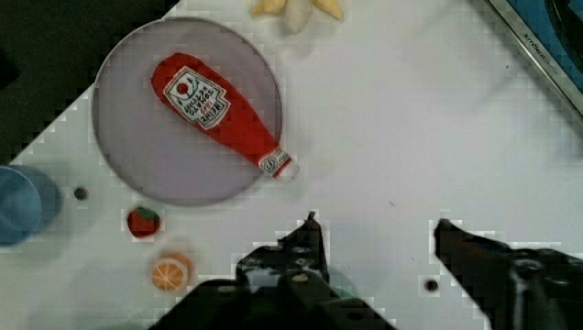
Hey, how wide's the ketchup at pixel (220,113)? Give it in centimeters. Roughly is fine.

It's about 6 centimeters across.

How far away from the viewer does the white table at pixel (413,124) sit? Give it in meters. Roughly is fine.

The white table at pixel (413,124) sits about 0.58 meters away.

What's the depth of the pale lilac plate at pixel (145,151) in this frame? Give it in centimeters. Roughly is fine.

The depth is 57 centimeters.

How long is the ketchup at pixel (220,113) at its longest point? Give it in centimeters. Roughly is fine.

Around 22 centimeters, longest side.

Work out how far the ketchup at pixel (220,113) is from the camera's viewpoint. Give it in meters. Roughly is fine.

0.52 meters, roughly.

